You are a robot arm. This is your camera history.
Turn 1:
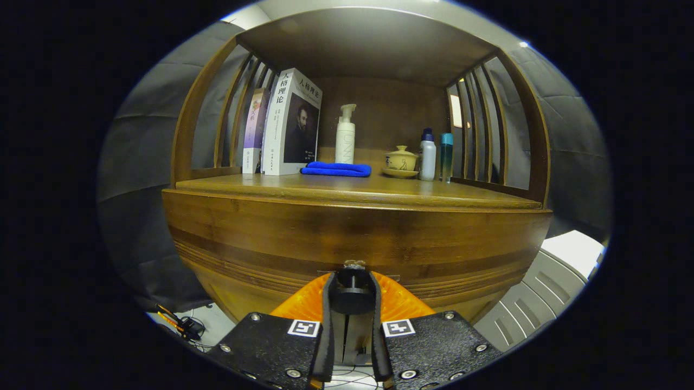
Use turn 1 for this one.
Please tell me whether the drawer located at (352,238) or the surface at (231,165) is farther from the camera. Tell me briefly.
Farther: the surface at (231,165)
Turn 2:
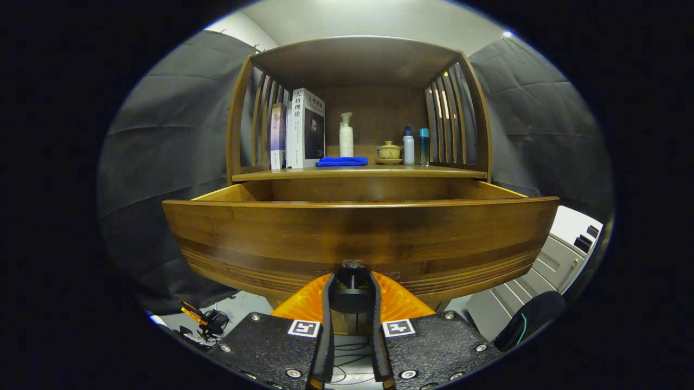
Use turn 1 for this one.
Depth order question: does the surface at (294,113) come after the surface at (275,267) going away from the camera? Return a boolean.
true
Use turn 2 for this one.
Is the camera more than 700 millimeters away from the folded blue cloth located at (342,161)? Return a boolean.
false
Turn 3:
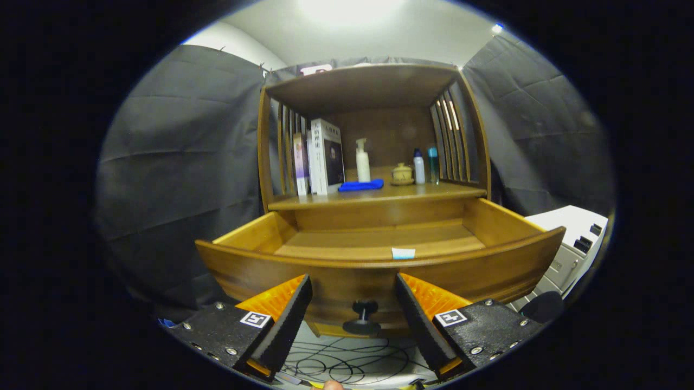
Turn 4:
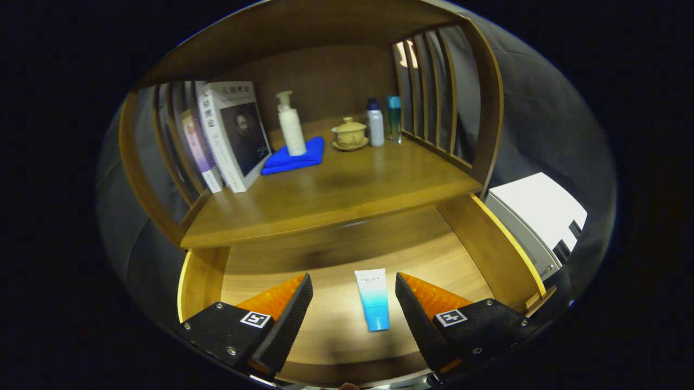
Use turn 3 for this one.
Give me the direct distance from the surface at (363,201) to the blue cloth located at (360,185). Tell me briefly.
Around 202 millimeters.
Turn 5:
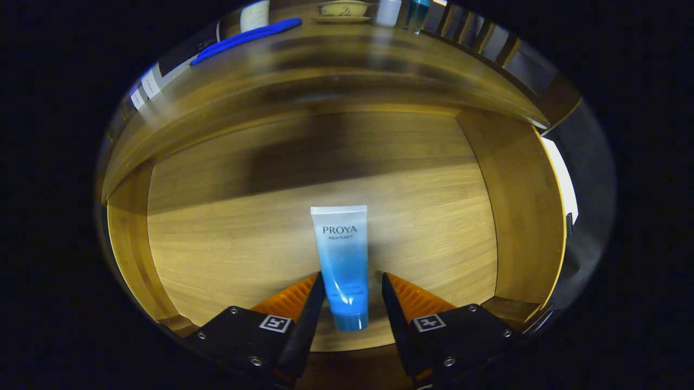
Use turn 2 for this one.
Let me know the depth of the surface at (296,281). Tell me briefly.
I'd estimate 161 millimeters.
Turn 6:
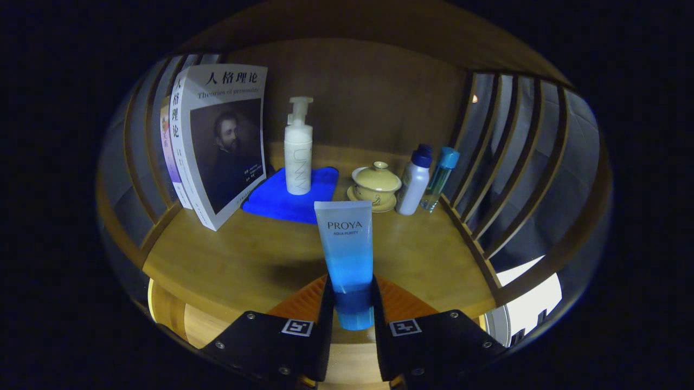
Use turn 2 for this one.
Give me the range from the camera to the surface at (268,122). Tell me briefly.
Somewhere near 433 millimeters.
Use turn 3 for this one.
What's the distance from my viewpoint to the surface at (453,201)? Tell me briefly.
Its depth is about 407 millimeters.
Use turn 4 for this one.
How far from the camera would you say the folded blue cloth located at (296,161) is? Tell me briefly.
The depth is 353 millimeters.
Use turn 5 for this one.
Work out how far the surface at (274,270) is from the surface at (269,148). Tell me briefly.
Around 128 millimeters.
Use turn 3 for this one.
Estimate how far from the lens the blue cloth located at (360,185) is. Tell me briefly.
568 millimeters from the camera.
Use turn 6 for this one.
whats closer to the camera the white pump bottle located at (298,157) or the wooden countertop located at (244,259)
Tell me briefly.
The wooden countertop, it seems.
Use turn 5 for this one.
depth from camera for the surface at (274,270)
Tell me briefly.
Roughly 133 millimeters from the viewpoint.
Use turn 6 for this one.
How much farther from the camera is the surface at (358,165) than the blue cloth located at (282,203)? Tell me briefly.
Around 113 millimeters deeper.
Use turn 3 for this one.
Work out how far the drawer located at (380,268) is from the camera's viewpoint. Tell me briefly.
Somewhere near 140 millimeters.
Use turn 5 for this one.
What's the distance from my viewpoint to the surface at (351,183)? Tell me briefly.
Roughly 152 millimeters.
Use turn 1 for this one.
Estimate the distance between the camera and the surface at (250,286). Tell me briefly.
169 millimeters or so.
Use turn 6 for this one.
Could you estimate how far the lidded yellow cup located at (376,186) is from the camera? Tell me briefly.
I'd say 257 millimeters.
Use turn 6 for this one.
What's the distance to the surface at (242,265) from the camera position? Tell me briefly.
Roughly 174 millimeters from the viewpoint.
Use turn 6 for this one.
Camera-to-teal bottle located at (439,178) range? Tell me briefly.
About 288 millimeters.
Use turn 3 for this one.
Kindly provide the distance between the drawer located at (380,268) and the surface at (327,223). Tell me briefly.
I get 349 millimeters.
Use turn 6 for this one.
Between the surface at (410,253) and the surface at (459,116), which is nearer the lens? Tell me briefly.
I'd say the surface at (410,253).
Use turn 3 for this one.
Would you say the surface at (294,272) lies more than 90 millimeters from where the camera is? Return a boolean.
true
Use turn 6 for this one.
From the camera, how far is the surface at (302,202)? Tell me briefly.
I'd estimate 263 millimeters.
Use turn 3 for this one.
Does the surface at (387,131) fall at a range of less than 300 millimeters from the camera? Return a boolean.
false
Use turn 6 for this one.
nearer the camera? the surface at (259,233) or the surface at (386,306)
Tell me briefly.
That would be the surface at (386,306).
